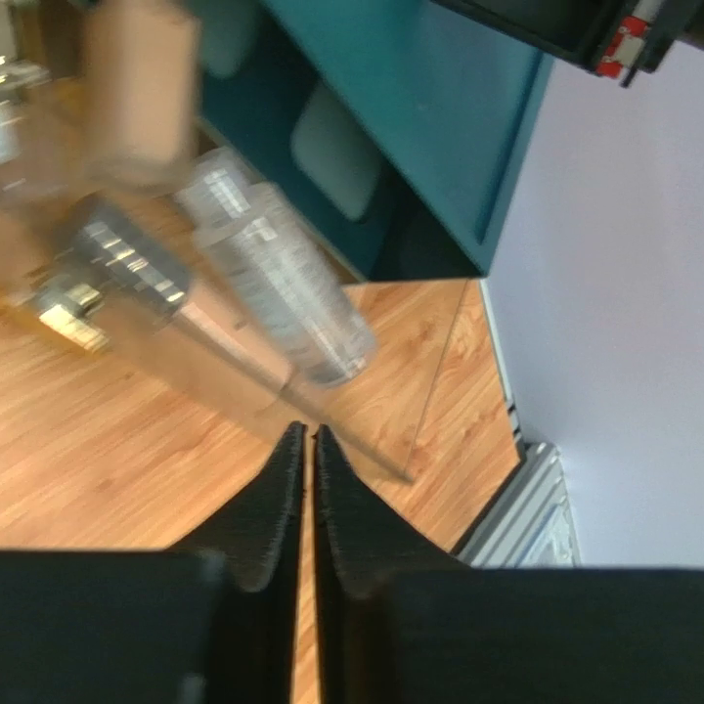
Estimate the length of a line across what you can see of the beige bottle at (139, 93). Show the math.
Actual size: about 4.0 cm
Edges: (88, 93), (197, 93)
Size in the image = 197 - 88 = 109 px
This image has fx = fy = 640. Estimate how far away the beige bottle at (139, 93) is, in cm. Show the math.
Distance = focal length * actual size / size in the image = 640 * 4.0 / 109 = 23.5 cm
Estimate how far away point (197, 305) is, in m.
0.254
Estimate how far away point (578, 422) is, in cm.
70.9
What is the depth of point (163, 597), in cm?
3.2
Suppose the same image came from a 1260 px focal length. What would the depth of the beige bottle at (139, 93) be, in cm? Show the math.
Distance = focal length * actual size / size in the image = 1260 * 4.0 / 109 = 46.2 cm
